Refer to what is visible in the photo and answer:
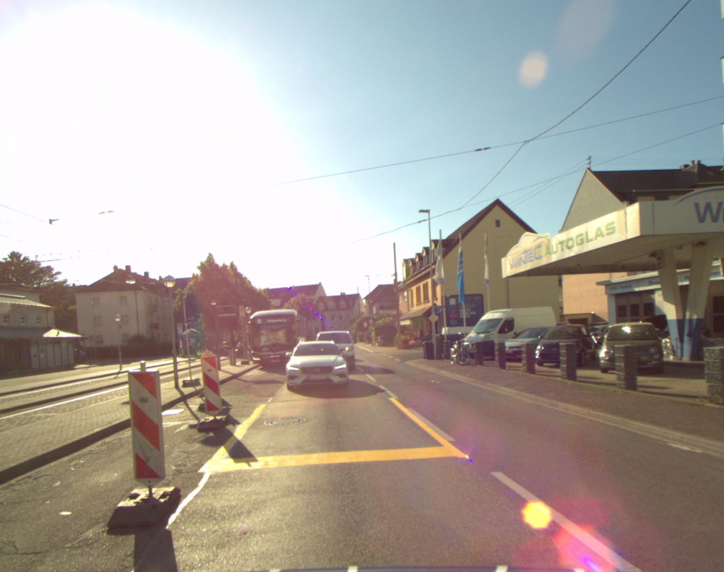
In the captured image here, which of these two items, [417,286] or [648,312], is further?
[417,286]

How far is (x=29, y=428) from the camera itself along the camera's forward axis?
9522 millimetres

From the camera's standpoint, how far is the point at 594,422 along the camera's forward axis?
7517mm

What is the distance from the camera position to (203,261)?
219ft

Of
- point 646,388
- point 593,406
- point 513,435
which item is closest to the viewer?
point 513,435

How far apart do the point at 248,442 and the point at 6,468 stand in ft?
10.6

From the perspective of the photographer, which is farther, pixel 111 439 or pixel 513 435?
pixel 111 439

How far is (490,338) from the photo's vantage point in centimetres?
2098

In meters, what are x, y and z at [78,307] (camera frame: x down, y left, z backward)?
(4.09, 49.92, -76.72)

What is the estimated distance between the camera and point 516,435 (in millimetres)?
6882

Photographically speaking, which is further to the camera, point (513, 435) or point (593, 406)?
point (593, 406)

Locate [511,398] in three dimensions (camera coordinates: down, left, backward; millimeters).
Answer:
(2843, -3733, -10809)

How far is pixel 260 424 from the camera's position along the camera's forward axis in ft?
27.6

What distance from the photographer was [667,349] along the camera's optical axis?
15.5 meters

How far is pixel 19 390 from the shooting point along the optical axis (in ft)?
60.3

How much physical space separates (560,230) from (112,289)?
6272 cm

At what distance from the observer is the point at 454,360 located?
19.4 metres

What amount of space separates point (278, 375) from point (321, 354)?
15.0ft

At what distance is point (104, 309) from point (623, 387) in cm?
7258

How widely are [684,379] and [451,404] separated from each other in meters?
7.10

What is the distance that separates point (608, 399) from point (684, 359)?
7.62 m

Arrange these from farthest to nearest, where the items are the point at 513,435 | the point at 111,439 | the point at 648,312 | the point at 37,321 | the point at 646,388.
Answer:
the point at 37,321, the point at 648,312, the point at 646,388, the point at 111,439, the point at 513,435

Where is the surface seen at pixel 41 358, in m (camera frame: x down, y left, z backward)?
(5.97, 25.94, -34.76)
